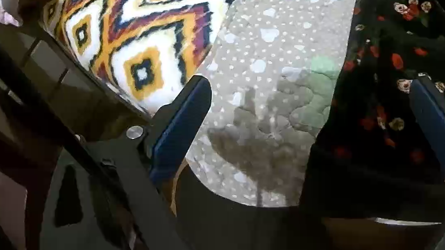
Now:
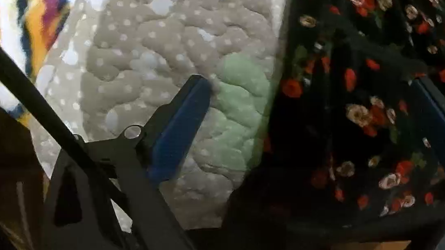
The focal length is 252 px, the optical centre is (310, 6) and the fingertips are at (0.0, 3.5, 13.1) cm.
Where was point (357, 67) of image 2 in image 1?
[403, 53]
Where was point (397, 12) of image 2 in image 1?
[440, 11]
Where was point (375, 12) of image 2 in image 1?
[420, 16]
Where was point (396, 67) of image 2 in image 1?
[443, 52]
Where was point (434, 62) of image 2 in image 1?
out of view
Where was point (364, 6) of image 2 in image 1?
[410, 13]
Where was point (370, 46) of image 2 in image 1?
[416, 39]
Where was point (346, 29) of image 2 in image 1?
[389, 28]
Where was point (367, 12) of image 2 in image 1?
[413, 17]
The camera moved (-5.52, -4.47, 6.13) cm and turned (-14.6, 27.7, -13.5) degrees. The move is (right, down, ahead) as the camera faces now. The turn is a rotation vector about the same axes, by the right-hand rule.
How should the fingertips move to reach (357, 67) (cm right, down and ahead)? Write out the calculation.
Same point in image 1: (403, 53)
Lens distortion: small
Corrected for the turn = (403, 53) rotated by (14.6, -27.7, 13.5) degrees = (272, -8)
Disparity in x = 272 - 357 = -85 px
Pixels from centre = 272 - 310 = -38 px
Depth = (focal length * move right - pixels from centre * move ahead) / disparity = (252 * (-5.52) - (-38) * 6.13) / (-85) = (-1391.04 - (-232.94)) / (-85) = -1158.1 / (-85) = 13.6 cm
Right of the camera = (x - centre x) * depth / focal length = (357 - 310) * 13.6 / 252 = 2.5 cm
Down from the camera = (y - centre y) * depth / focal length = (67 - 6) * 13.6 / 252 = 3.3 cm
From the fingertips = (right, down, depth) - fingertips = (2.5, 3.3, 13.6) - (0.0, 3.5, 13.1) = (2.5, -0.2, 0.5) cm
Between the fingers? maybe
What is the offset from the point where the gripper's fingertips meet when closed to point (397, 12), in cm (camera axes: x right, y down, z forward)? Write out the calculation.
Same point in image 1: (440, 11)
Lens distortion: too large to triangulate
Depth ≈ 18.4 cm
Right of the camera ≈ 6.6 cm
Down from the camera ≈ 0.5 cm
From the fingertips = (right, down, depth) - fingertips = (6.6, 0.5, 18.4) - (0.0, 3.5, 13.1) = (6.6, -3.0, 5.3) cm
Between the fingers? no
